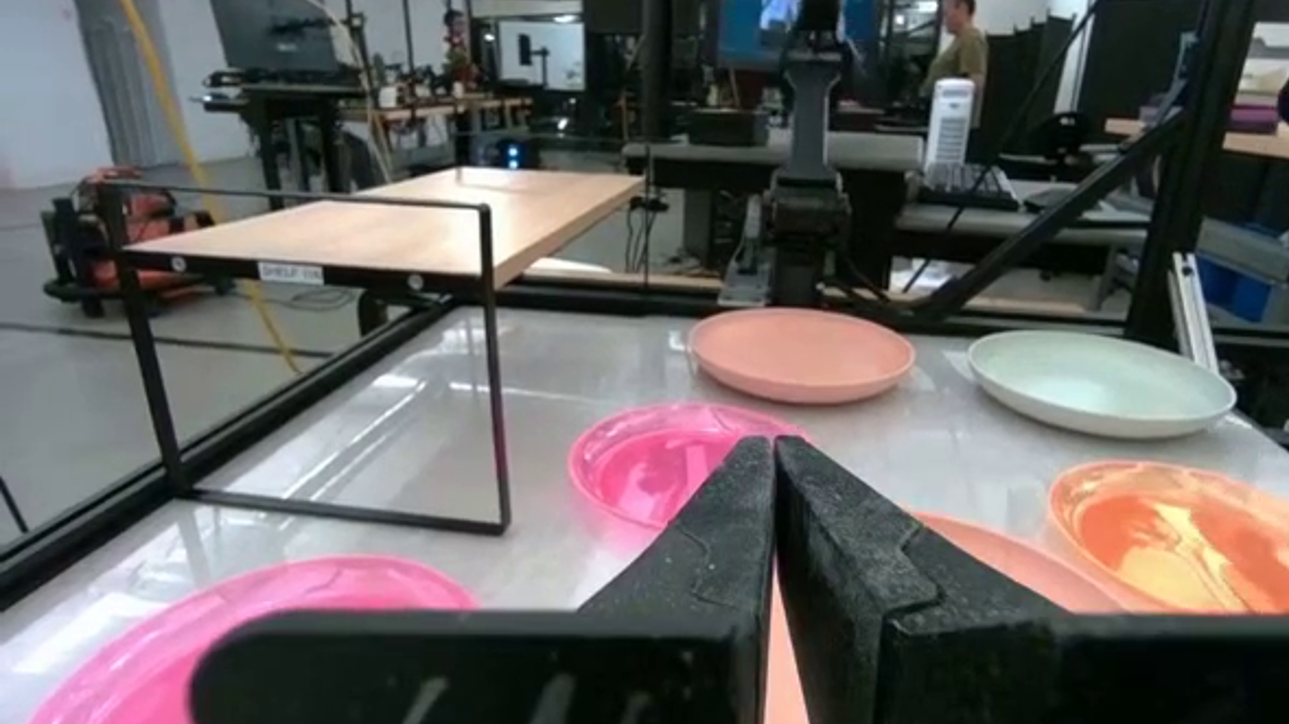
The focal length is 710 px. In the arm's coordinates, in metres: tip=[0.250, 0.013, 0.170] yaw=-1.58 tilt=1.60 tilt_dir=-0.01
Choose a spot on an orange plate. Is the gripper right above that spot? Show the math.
Orange plate: pixel (1217, 550)
Spot straight below the gripper: below the image
Gap right in the image ≈ 0.270 m
Gap up in the image ≈ 0.229 m
Image right, in the arm's axes = (cos(yaw), sin(yaw)) = (cos(-1.58), sin(-1.58)) = (-0.009, -1.000)
Image up, in the arm's axes = (-sin(yaw), cos(yaw)) = (1.000, -0.009)
Move = gap right * image right + gap up * image up = 0.270 * (-0.009, -1.000) + 0.229 * (1.000, -0.009) = (0.227, -0.272) m
New position = tip + move = (0.250, 0.013) + (0.227, -0.272) = (0.477, -0.259) m
Distance to move = sqrt(0.227^2 + (-0.272)^2) = 0.354 m
Lined up (within 0.02 m)? 0.354 >= 0.02, so no
